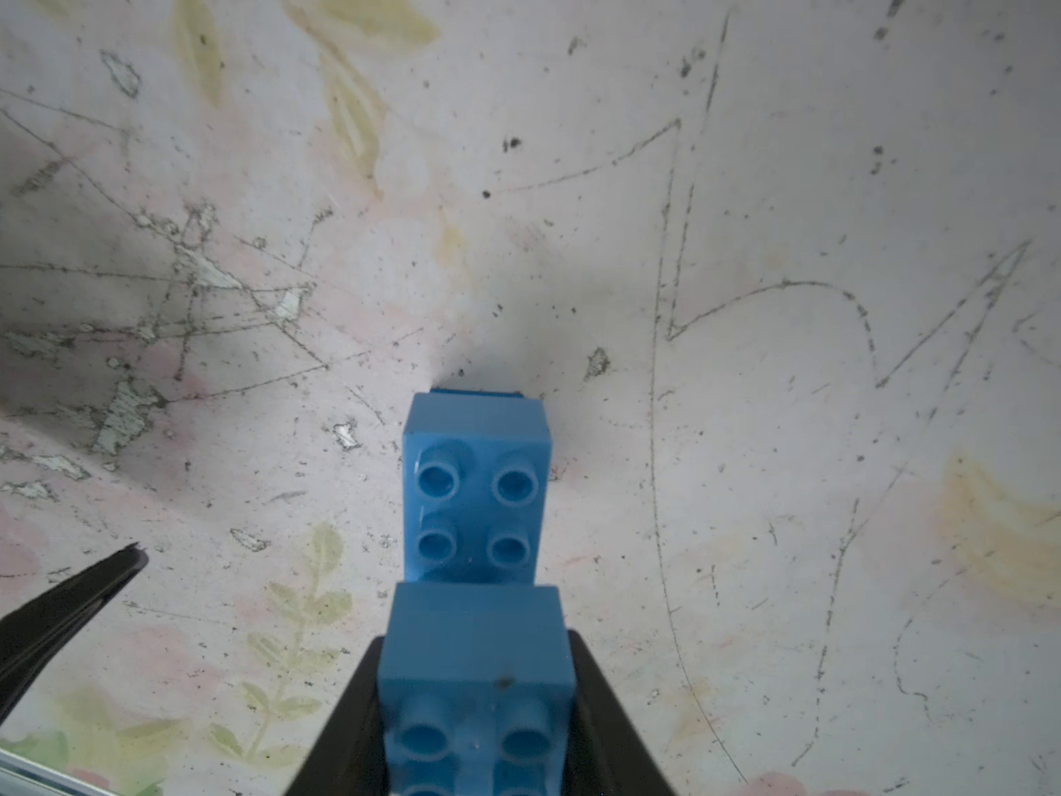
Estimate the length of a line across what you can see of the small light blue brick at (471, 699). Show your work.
Physical size ≈ 3.1 cm
Edges: (379, 697), (573, 702)
Apparent size = √((573 - 379)² + (702 - 697)²) = 194 px
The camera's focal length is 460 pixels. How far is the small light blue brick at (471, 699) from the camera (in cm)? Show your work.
Depth = focal length · physical size / apparent size = 460 · 3.1 / 194 = 7.4 cm
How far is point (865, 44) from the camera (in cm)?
11.4
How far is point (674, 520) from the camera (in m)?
0.17
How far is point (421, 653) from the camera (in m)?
0.08
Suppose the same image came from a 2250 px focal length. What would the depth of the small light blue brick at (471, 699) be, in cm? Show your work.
Depth = focal length · physical size / apparent size = 2250 · 3.1 / 194 = 36.0 cm
